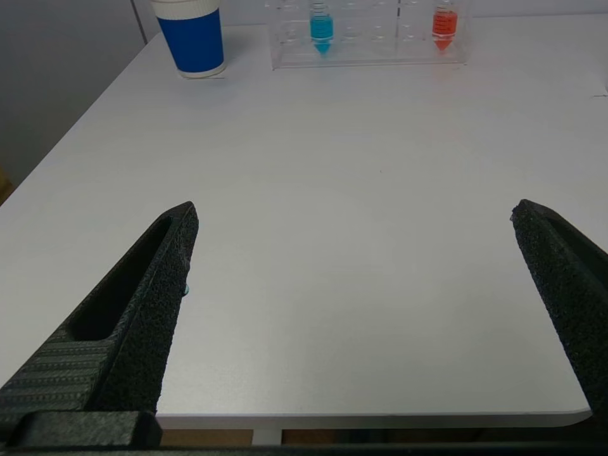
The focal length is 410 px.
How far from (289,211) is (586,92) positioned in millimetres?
348

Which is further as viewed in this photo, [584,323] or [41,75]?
[41,75]

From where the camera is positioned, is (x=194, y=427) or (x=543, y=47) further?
(x=543, y=47)

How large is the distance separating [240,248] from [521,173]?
234mm

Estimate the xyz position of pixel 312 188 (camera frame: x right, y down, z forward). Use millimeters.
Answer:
(8, -32, 332)

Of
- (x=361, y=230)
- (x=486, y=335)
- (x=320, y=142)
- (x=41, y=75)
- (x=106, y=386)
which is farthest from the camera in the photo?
(x=41, y=75)

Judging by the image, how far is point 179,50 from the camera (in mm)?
485

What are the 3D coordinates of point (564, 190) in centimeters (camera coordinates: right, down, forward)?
(20.4, -2.9, 30.6)

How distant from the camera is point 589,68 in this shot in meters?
0.451

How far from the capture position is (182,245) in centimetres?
10.9

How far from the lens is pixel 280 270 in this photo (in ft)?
0.897

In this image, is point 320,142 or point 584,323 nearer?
point 584,323

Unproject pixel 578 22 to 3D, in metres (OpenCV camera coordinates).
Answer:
(0.395, -0.296, 0.558)

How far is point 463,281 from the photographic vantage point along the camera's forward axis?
254 millimetres

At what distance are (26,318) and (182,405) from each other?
0.416 ft

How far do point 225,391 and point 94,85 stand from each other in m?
0.759

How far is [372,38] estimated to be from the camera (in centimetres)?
50.2

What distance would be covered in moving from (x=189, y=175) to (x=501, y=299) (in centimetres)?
26.4

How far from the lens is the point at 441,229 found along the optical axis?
28.7cm

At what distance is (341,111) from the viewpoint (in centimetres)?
41.9

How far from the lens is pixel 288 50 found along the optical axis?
0.517 meters

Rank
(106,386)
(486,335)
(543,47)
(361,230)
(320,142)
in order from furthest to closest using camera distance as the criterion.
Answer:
(543,47)
(320,142)
(361,230)
(486,335)
(106,386)

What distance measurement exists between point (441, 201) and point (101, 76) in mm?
717
